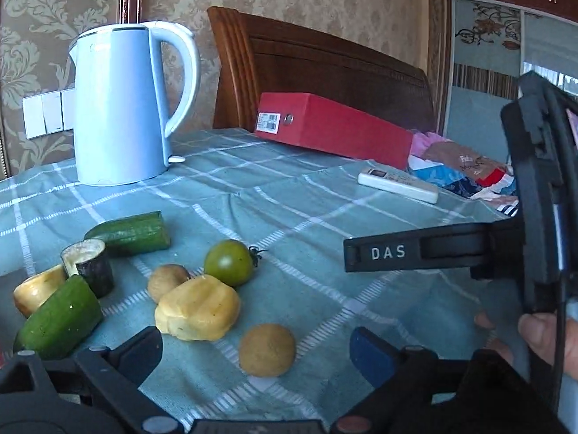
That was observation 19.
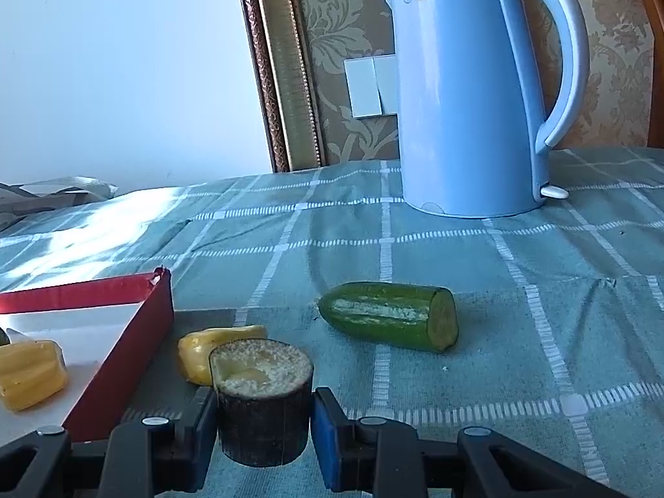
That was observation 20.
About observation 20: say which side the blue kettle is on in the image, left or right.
right
